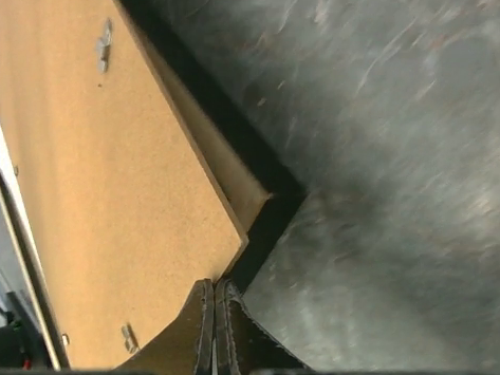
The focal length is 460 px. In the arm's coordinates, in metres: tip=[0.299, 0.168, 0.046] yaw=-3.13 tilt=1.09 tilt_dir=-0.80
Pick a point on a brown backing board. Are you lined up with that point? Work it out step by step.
Brown backing board: at (137, 229)
Spot straight below the gripper: (304, 268)
Offset right in the image ≈ -0.075 m
Offset up in the image ≈ 0.008 m
Image right, in the arm's axes = (cos(yaw), sin(yaw)) = (cos(-3.13), sin(-3.13)) = (-1.000, -0.012)
Image up, in the arm's axes = (-sin(yaw), cos(yaw)) = (0.012, -1.000)
Move = offset right × image right + offset up × image up = -0.075 × (-1.000, -0.012) + 0.008 × (0.012, -1.000) = (0.075, -0.007) m
Target = tip + move = (0.299, 0.168) + (0.075, -0.007) = (0.374, 0.161) m
Length of the move = √(0.075² + (-0.007)²) = 0.075 m
Lined up (within 0.02 m)? 0.075 ≥ 0.02, so no
